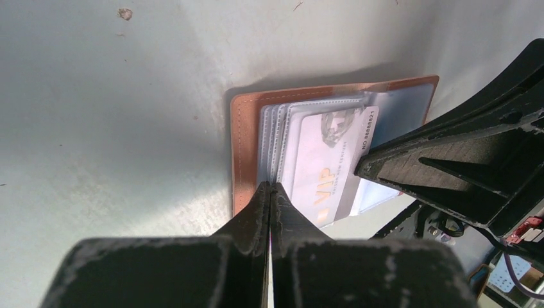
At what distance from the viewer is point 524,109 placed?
13.6 centimetres

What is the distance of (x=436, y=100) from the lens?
231 mm

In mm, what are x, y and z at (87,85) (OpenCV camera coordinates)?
(-66, -25, 98)

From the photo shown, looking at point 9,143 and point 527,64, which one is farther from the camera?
point 527,64

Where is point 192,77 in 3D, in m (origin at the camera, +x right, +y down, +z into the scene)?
(-0.034, -0.033, 0.116)

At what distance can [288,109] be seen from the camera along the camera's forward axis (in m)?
0.136

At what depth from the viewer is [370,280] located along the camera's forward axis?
30 millimetres

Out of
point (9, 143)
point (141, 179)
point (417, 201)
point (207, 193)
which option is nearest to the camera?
point (9, 143)

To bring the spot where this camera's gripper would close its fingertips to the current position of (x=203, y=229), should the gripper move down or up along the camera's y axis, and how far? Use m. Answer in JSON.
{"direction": "down", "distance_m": 0.024}

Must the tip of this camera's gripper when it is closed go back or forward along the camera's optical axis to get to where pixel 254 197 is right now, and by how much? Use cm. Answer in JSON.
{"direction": "back", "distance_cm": 3.1}

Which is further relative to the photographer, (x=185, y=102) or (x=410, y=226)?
(x=410, y=226)

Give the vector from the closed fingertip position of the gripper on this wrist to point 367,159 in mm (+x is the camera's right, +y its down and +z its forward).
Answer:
(61, -15, 24)

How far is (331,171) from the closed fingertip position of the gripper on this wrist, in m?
0.046

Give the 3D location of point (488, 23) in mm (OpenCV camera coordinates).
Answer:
(176, -108, 224)

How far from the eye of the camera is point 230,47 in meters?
0.119

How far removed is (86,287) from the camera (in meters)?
0.030

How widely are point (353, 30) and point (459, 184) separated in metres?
0.113

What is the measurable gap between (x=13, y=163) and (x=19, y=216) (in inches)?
0.89

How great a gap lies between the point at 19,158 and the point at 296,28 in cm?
12.4

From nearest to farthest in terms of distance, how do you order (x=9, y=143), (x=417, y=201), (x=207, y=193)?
(x=9, y=143)
(x=207, y=193)
(x=417, y=201)

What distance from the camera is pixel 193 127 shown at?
0.414ft

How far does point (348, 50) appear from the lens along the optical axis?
156mm

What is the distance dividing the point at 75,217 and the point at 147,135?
0.045m

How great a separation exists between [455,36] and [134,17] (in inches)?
8.64

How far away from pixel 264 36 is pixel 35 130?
9.6 centimetres

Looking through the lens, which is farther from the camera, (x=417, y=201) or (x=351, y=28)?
(x=417, y=201)

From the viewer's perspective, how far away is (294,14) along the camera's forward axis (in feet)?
0.422
